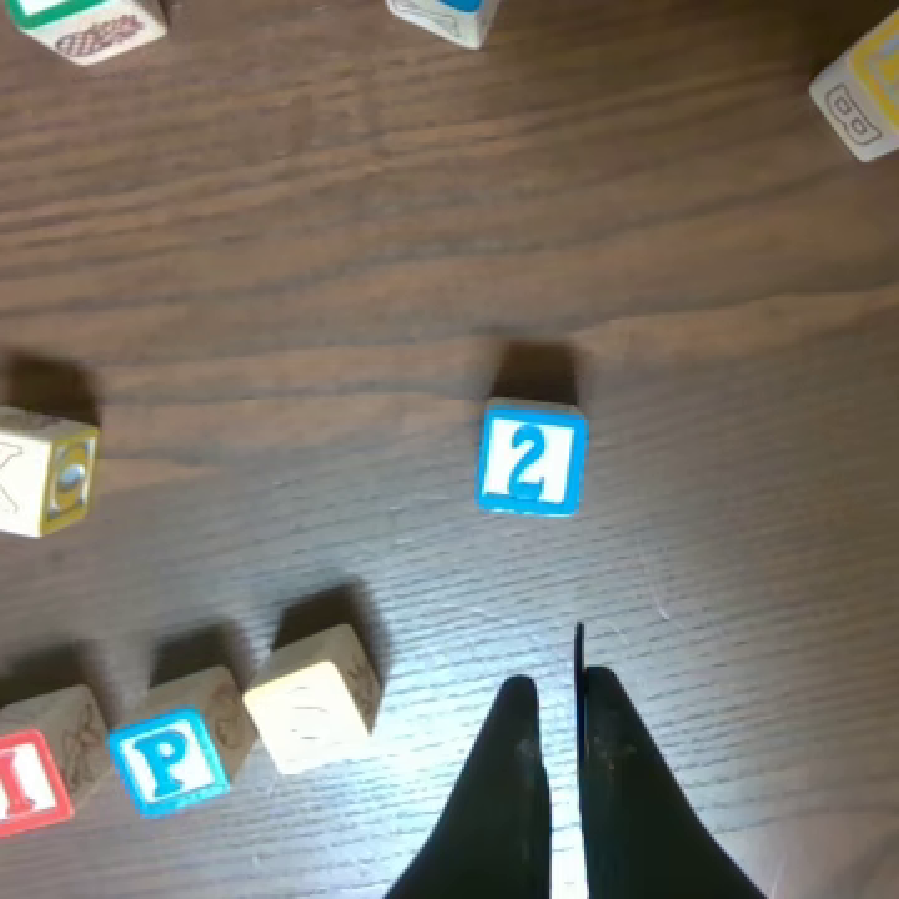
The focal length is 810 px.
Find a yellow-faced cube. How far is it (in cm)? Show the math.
Location: (13, 475)
Opposite edges: (7, 530), (24, 409)
Apparent span = √((24 − 7)² + (530 − 409)²) = 122 px
Actual span ≈ 3.6 cm
Depth = focal length × actual span ÷ apparent span = 810 × 3.6 ÷ 122 = 23.9 cm
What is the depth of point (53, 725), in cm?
24.7
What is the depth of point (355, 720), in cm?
24.4
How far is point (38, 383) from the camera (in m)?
0.253
